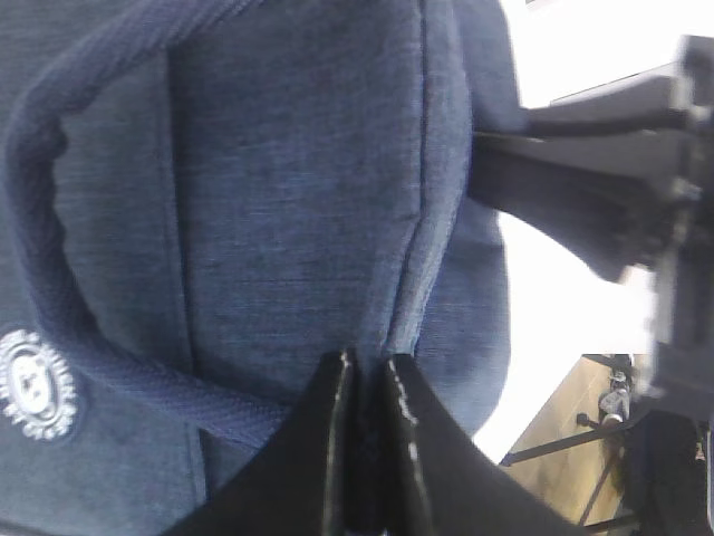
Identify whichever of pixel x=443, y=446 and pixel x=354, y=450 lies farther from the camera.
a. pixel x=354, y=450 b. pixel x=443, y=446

a

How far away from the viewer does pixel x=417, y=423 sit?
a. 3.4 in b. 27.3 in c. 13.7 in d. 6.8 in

a

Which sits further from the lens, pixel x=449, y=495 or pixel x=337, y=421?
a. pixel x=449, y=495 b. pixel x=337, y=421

b

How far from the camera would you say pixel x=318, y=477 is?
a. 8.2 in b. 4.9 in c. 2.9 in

c

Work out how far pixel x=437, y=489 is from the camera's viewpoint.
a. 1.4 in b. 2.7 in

b

